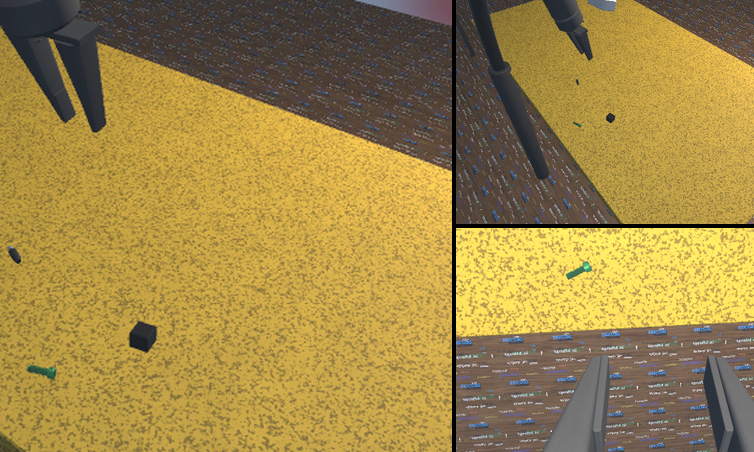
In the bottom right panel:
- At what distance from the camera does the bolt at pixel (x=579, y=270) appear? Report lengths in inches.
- 15.5 in from the camera.
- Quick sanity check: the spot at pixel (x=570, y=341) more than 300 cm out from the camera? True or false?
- false
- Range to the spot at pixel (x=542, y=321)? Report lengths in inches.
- 16.8 in or so.
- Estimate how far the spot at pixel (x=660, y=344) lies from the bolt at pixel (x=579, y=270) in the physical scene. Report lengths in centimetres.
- Close to 109.8 cm.
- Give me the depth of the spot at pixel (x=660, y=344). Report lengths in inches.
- It's about 57.2 in away.
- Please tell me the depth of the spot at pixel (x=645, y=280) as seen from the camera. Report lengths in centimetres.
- It's 40.7 cm away.
